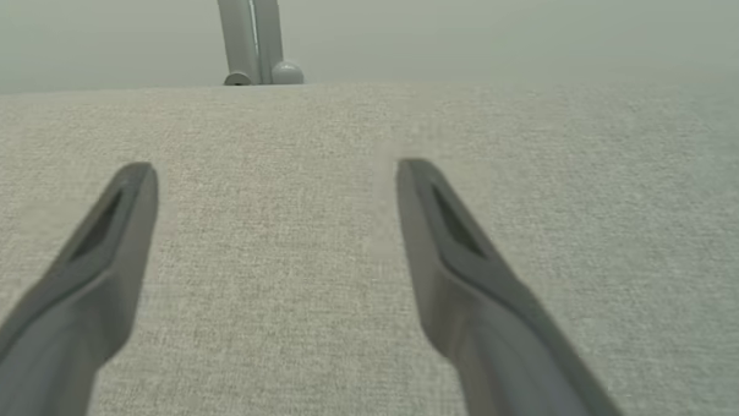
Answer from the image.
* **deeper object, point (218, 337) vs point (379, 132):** Point (379, 132).
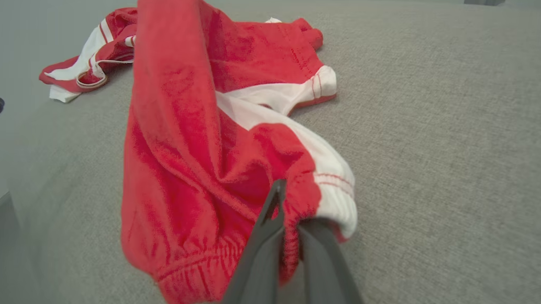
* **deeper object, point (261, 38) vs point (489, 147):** Point (261, 38).
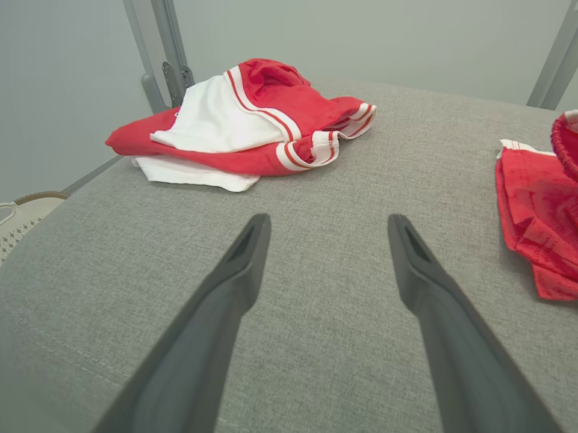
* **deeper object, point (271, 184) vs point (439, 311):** Point (271, 184).
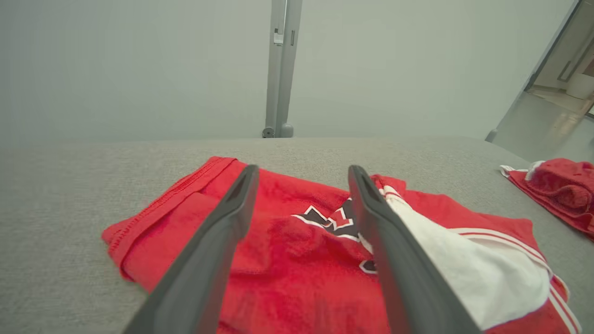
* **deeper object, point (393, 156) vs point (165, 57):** Point (165, 57).
